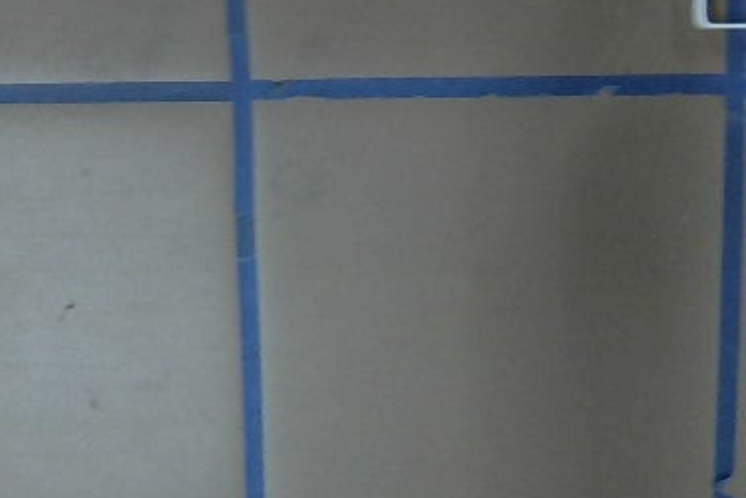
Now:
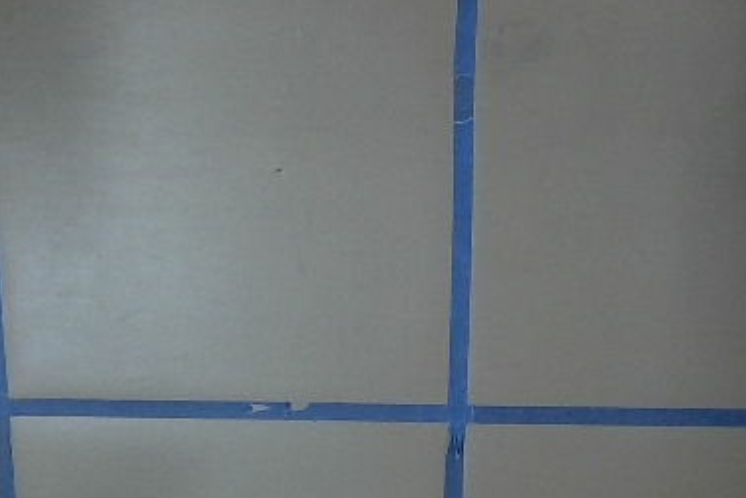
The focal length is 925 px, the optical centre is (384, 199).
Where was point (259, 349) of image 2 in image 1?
[58, 483]
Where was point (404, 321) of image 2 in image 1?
[199, 457]
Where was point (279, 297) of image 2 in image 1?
[75, 432]
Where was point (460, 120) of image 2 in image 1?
[243, 258]
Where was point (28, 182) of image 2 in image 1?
out of view
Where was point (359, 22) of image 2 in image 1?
[140, 164]
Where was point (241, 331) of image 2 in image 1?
[40, 466]
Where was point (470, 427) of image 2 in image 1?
out of view
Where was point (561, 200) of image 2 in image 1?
[347, 336]
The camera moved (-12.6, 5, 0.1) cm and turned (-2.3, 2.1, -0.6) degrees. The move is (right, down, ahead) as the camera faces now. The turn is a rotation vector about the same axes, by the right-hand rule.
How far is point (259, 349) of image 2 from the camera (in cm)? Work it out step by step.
In image 1: (58, 483)
Lens distortion: small
Without the rotation = (58, 483) rotated by (2.3, -2.1, 0.6) degrees = (21, 443)
Disparity in x = 21 - 259 = -238 px
Pixels from centre = 21 - 384 = -363 px
Depth = (focal length × move right - pixels from centre × move ahead) / disparity = (925 × (-12.6) - (-363) × 0.1) / (-238) = (-11655 - (-36.3)) / (-238) = -11618.7 / (-238) = 48.8 cm
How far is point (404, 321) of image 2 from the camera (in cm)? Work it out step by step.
In image 1: (199, 457)
Lens distortion: small
Without the rotation = (199, 457) rotated by (2.3, -2.1, 0.6) degrees = (163, 417)
Disparity in x = 163 - 404 = -241 px
Pixels from centre = 163 - 384 = -221 px
Depth = (focal length × move right - pixels from centre × move ahead) / disparity = (925 × (-12.6) - (-221) × 0.1) / (-241) = (-11655 - (-22.1)) / (-241) = -11632.9 / (-241) = 48.3 cm
